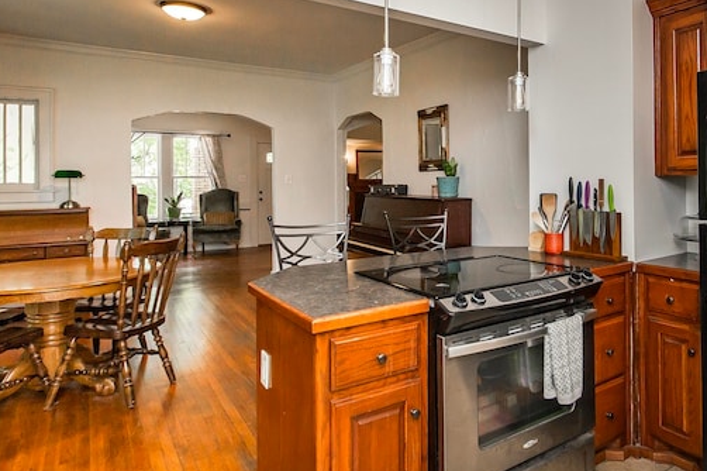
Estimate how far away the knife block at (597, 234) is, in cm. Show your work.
Edge pixels: (568, 234), (621, 234)
Real size ~ 26.7 cm
Apparent size = 621 - 568 = 53 px
Focal length ~ 470 px
Distance from the camera = focal length * real size / apparent size = 470 * 26.7 / 53 = 236.8 cm
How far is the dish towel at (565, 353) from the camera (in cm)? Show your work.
Edge pixels: (563, 317), (562, 405)
Real size ~ 32.6 cm
Apparent size = sqrt((563 - 562)**2 + (405 - 317)**2) = 88 px
Distance from the camera = focal length * real size / apparent size = 470 * 32.6 / 88 = 174.1 cm
